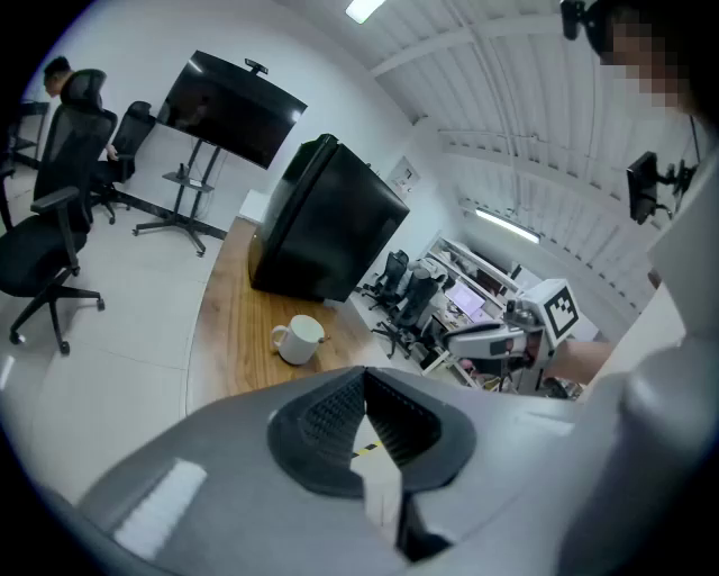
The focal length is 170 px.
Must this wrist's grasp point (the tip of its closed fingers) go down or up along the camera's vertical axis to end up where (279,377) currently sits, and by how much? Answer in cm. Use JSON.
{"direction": "down", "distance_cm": 14.6}

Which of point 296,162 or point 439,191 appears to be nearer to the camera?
point 296,162

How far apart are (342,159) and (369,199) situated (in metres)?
0.143

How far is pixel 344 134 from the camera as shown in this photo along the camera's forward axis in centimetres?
151.4

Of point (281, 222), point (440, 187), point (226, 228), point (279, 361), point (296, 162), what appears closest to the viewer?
point (279, 361)

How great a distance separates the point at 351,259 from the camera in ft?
1.937

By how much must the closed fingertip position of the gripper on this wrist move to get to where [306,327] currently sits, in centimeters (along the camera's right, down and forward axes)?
(-13.8, 4.4, 26.4)

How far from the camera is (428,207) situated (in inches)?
108.96

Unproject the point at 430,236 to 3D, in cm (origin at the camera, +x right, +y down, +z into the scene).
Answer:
(139.9, -100.9, 329.3)

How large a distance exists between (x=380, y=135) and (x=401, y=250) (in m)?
1.717

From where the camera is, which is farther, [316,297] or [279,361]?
[316,297]

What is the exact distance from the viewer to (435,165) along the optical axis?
7.499 ft

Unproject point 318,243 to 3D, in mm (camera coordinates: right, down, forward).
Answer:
(-133, -127, 495)

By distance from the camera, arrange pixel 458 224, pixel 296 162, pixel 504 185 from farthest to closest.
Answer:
1. pixel 458 224
2. pixel 504 185
3. pixel 296 162

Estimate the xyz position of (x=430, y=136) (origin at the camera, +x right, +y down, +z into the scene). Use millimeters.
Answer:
(1005, -2207, 1937)

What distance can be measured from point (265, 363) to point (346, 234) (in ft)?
1.378

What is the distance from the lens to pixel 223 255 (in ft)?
1.626

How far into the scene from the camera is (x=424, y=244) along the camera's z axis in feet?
10.885

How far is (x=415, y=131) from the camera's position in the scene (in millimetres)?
1799

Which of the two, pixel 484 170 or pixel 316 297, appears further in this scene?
pixel 484 170

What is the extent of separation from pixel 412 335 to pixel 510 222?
93.29 inches

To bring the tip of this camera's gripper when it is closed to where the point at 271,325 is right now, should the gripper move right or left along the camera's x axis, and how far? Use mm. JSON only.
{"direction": "left", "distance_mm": 257}

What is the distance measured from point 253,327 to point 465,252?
4.033m

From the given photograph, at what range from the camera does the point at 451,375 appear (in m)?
2.496

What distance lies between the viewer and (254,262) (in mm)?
500

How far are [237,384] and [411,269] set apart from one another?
1821mm

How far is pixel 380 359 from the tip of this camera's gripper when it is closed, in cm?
53.4
